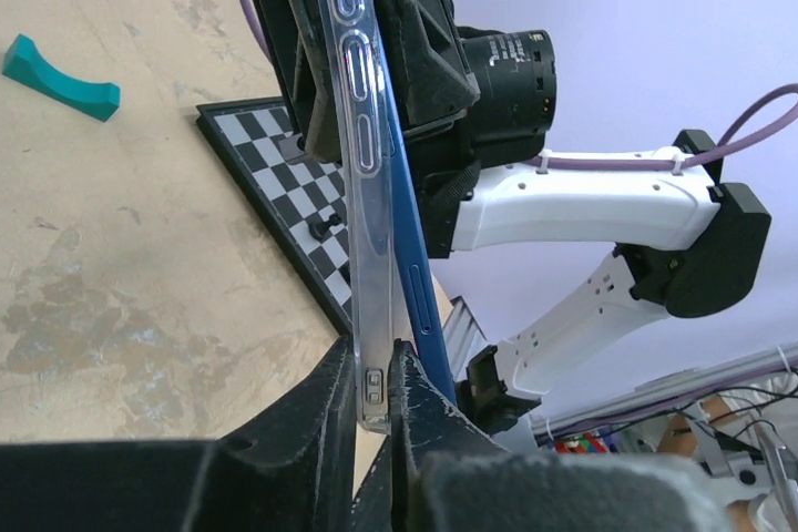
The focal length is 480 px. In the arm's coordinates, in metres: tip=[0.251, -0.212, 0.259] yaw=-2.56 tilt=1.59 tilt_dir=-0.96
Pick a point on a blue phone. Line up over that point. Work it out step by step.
Blue phone: pixel (411, 261)
Spot straight below the gripper: (374, 348)
Offset right in the image ≈ -0.016 m (measured in the arm's xy plane; from this camera angle, the point appears right of the landing spot)
Offset up in the image ≈ 0.009 m
Image right, in the arm's axes = (cos(yaw), sin(yaw)) = (cos(-2.56), sin(-2.56)) = (-0.836, -0.549)
Image up, in the arm's axes = (-sin(yaw), cos(yaw)) = (0.549, -0.836)
Move = offset right × image right + offset up × image up = -0.016 × (-0.836, -0.549) + 0.009 × (0.549, -0.836) = (0.018, 0.001) m
Goal = tip + move = (0.251, -0.212) + (0.018, 0.001) = (0.269, -0.211) m
Distance to move = √(0.018² + 0.001²) = 0.018 m
Lined up before moving (within 0.02 m)? 0.018 < 0.02, so yes
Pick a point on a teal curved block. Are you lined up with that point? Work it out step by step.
Teal curved block: pixel (61, 80)
Spot straight below the gripper: (374, 348)
Offset right in the image ≈ -0.135 m
Offset up in the image ≈ 0.296 m
Image right, in the arm's axes = (cos(yaw), sin(yaw)) = (cos(-2.56), sin(-2.56)) = (-0.836, -0.549)
Image up, in the arm's axes = (-sin(yaw), cos(yaw)) = (0.549, -0.836)
Move = offset right × image right + offset up × image up = -0.135 × (-0.836, -0.549) + 0.296 × (0.549, -0.836) = (0.275, -0.173) m
Goal = tip + move = (0.251, -0.212) + (0.275, -0.173) = (0.526, -0.385) m
Distance to move = √(0.275² + (-0.173)²) = 0.325 m
Lined up (within 0.02 m)? 0.325 ≥ 0.02, so no
